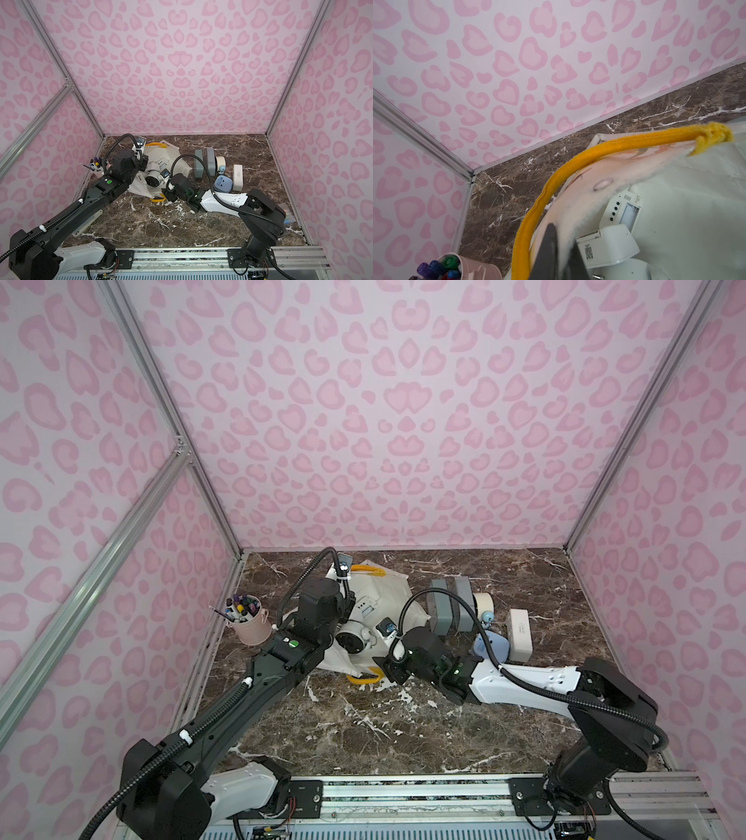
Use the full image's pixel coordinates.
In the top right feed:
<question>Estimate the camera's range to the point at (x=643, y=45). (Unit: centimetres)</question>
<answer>43.7 cm</answer>
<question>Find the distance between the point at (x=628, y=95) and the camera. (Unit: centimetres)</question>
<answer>52.7 cm</answer>
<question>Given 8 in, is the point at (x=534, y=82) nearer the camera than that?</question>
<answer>Nope</answer>
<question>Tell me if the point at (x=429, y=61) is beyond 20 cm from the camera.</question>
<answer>Yep</answer>
